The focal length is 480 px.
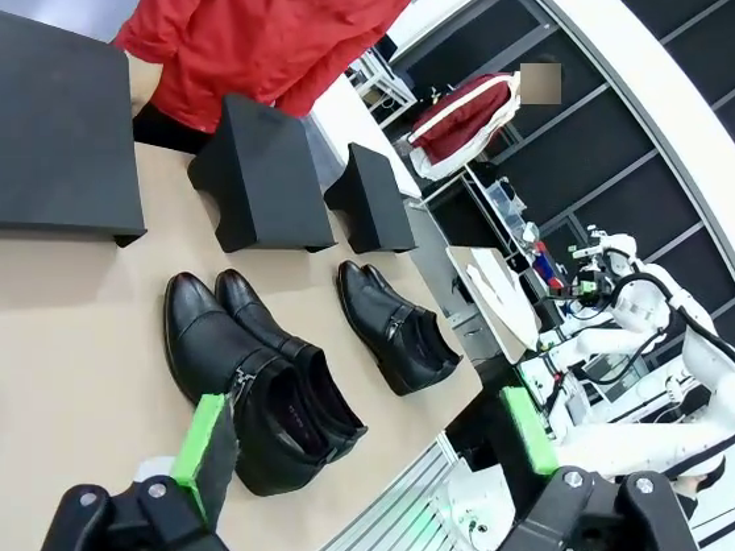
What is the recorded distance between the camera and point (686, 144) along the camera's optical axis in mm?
3811

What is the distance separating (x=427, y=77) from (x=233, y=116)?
5.357 meters

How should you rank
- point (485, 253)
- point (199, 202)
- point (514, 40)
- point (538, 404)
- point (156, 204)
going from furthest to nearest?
point (514, 40)
point (485, 253)
point (538, 404)
point (199, 202)
point (156, 204)

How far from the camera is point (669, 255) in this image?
4.219 metres

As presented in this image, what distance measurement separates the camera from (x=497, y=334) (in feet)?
6.706

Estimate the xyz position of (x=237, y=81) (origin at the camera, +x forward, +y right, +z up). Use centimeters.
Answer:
(74.6, -22.1, 33.0)

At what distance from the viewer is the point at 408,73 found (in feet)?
18.284

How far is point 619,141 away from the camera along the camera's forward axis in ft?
14.581

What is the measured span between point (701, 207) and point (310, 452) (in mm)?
4866

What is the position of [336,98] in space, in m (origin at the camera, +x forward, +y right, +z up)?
(1.665, -0.113, 0.647)

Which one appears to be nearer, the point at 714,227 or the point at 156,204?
the point at 156,204

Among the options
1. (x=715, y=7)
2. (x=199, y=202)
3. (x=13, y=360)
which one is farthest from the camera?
(x=715, y=7)

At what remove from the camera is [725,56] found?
339.1 cm

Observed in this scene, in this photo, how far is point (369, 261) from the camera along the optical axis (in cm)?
104.6

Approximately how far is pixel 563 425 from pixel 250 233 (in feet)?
6.744

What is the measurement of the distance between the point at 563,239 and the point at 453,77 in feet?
7.510

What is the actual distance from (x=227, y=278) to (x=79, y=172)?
0.234 m

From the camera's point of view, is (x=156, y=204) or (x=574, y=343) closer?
(x=156, y=204)

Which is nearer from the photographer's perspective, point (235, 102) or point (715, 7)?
point (235, 102)

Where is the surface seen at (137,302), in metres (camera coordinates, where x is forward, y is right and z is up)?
(0.489, -0.255, -0.030)

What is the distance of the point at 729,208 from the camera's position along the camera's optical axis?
363.7 cm

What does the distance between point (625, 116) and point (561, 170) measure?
941 millimetres

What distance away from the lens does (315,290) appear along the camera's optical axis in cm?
81.0
